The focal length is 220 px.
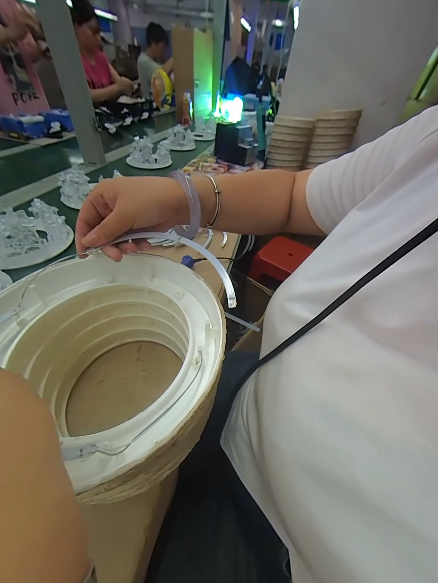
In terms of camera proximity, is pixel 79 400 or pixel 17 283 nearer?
pixel 17 283

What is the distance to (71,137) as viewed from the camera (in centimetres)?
111.8

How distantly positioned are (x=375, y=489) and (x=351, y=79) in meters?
1.661

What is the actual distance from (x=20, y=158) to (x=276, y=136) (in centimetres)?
123.5

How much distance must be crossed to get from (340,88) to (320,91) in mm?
104

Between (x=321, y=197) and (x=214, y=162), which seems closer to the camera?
(x=321, y=197)

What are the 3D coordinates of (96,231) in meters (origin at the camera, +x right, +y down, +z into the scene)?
(-0.122, -0.060, 0.218)

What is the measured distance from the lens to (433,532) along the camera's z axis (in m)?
0.083

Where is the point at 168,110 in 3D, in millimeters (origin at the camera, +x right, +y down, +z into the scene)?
(-476, -1701, 2050)

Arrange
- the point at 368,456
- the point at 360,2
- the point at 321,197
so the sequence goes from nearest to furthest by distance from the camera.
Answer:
1. the point at 368,456
2. the point at 321,197
3. the point at 360,2

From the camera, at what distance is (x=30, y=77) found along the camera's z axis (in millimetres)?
1189

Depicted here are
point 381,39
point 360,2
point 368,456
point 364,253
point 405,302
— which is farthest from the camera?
point 381,39

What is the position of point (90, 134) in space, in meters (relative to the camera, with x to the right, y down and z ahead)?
(-0.507, -0.620, 0.861)

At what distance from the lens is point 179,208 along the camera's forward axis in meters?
0.235

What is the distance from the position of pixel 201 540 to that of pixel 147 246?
0.379 m

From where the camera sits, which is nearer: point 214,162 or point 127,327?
point 127,327

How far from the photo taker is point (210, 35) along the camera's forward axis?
155.1 centimetres

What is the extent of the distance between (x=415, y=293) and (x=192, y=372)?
17.1cm

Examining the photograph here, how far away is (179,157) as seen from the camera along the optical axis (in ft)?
3.920

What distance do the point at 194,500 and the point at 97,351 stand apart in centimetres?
25.8

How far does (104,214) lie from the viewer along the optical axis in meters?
0.227

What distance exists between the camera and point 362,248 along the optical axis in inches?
7.11

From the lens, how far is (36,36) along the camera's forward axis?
3.488 ft
